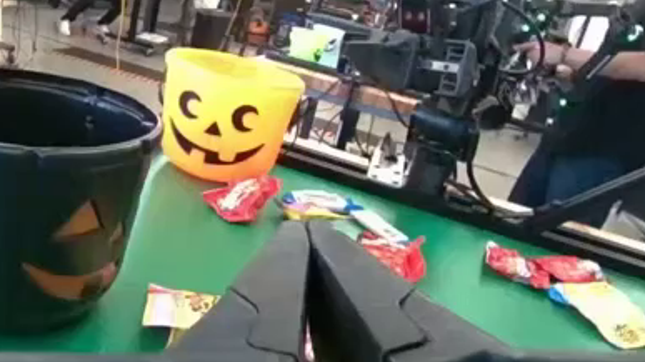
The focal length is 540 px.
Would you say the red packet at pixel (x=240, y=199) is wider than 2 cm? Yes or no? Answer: Yes
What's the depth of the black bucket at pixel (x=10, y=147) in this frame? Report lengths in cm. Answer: 26.7 cm
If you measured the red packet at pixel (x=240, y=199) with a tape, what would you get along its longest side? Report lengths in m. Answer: 0.073 m
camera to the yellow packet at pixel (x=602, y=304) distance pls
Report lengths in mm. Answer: 561 mm
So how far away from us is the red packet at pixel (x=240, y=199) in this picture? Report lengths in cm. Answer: 57.7 cm
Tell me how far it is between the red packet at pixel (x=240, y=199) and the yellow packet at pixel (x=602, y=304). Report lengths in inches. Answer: 15.6 in
